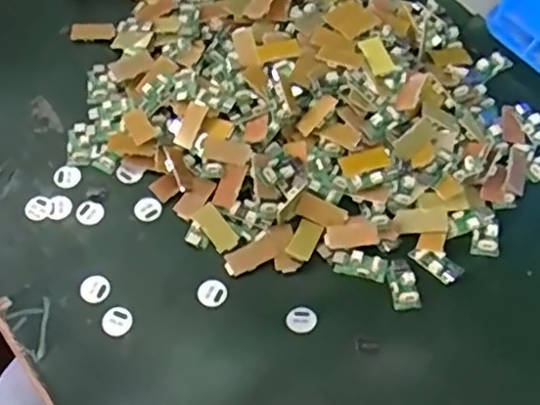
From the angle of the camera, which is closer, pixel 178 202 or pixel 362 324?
pixel 362 324

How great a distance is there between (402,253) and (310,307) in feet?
0.225

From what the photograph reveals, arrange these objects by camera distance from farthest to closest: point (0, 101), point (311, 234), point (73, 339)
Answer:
point (0, 101) → point (311, 234) → point (73, 339)

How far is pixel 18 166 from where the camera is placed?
410mm

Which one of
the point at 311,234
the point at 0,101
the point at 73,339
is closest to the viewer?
the point at 73,339

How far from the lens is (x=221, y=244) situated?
1.285 ft

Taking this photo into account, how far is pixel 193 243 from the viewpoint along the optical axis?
1.285ft

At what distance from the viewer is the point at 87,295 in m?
0.369

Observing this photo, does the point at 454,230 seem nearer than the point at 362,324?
No

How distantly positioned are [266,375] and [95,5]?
326mm

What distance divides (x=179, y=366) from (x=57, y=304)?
3.19 inches

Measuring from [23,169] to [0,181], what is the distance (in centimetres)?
1.7

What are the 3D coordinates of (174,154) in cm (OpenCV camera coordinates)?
(-6.3, -3.2, 41.6)

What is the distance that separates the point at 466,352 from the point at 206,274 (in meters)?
0.157

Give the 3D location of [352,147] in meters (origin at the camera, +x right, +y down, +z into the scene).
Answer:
(0.054, -0.036, 0.420)

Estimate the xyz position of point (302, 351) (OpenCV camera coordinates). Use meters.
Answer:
(0.018, 0.084, 0.360)

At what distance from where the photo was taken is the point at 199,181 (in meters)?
0.410

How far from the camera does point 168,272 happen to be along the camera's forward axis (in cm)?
38.3

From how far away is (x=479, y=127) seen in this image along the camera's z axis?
444mm

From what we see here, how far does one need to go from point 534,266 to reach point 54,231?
298mm

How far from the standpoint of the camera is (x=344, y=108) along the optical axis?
16.80 inches

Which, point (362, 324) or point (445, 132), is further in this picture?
point (445, 132)

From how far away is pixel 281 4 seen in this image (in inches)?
18.58
